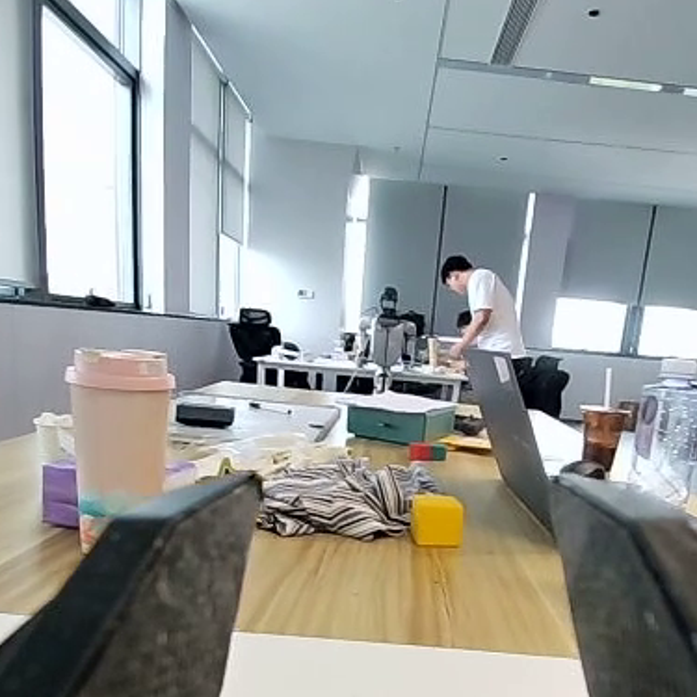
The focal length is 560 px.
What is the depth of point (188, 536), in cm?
7.3
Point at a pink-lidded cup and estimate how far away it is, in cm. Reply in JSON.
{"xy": [123, 387], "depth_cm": 48.1}
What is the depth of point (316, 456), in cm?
79.7
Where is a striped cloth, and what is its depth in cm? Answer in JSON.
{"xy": [346, 499], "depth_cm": 60.1}
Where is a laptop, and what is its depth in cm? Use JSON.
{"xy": [495, 368], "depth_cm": 70.4}
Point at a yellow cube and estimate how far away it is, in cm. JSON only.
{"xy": [437, 513], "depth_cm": 56.7}
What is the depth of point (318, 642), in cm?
36.1
